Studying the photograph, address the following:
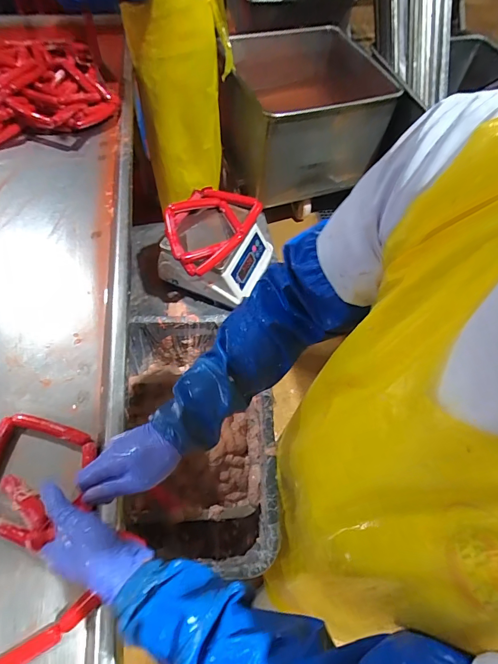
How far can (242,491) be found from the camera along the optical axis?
2.889 ft

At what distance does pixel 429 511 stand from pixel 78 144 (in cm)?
123.2

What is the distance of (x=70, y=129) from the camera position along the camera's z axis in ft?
3.478

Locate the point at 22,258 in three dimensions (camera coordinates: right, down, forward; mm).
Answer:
(-536, -175, 863)

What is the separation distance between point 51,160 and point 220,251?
599 mm

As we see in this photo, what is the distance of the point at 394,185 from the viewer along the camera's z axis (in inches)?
10.96

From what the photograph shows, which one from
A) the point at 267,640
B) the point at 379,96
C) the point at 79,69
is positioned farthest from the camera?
the point at 379,96

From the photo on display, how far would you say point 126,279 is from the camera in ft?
2.642

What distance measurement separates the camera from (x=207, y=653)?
30.3 centimetres

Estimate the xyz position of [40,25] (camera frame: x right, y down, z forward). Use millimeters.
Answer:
(-785, -1153, 1376)

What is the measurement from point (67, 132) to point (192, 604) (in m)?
1.202

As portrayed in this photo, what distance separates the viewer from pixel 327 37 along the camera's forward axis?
200.6cm

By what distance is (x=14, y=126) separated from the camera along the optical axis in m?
1.036

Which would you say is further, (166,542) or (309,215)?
(309,215)

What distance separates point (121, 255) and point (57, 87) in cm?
65.4

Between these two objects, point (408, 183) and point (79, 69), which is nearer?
point (408, 183)

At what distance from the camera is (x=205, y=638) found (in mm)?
312

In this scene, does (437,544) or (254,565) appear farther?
(254,565)

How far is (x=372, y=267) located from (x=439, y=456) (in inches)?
7.11

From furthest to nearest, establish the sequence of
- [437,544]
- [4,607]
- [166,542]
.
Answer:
[166,542] → [4,607] → [437,544]

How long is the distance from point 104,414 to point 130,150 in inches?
29.60

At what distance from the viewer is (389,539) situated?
0.282 metres

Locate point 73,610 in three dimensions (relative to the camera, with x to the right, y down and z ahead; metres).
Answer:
(-0.243, 0.387, 0.507)
